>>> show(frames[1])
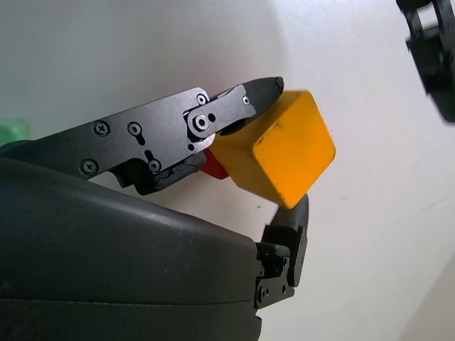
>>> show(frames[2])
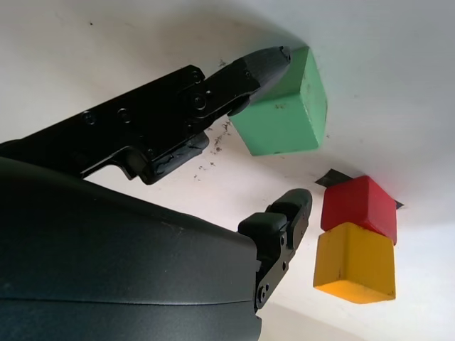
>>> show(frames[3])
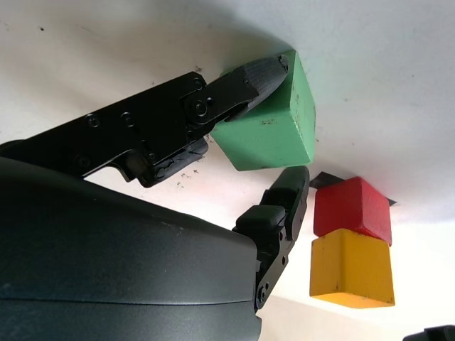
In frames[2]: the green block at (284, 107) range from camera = 15.3cm
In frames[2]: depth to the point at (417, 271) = 36.8cm
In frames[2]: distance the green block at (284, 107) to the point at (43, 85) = 25.5cm
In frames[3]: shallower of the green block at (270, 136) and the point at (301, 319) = the green block at (270, 136)
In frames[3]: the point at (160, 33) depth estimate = 16.2cm
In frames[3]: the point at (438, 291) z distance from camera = 44.1cm
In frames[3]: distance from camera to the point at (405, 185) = 24.0cm
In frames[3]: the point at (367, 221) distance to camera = 22.4cm
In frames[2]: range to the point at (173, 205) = 41.1cm
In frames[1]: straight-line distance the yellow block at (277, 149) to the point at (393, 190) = 34.6cm
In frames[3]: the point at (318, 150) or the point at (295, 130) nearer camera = the point at (295, 130)
